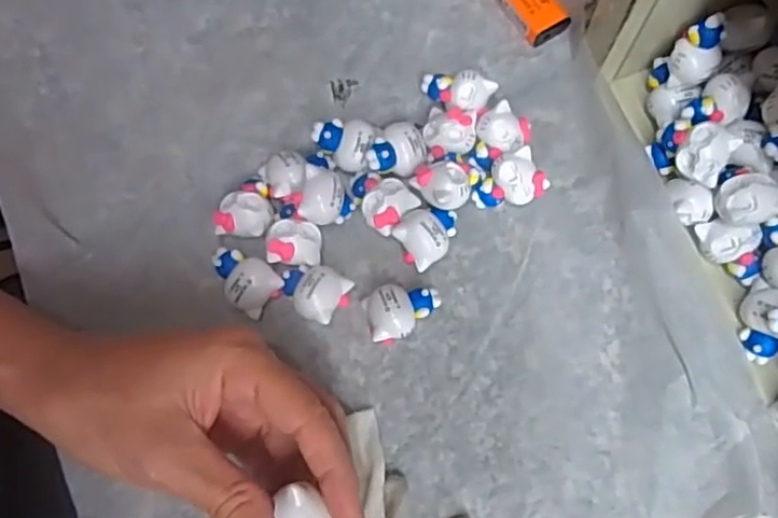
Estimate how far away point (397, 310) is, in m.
0.31
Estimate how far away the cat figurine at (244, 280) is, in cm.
32.6
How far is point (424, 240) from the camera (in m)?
0.32
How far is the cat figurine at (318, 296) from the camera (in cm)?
32.6
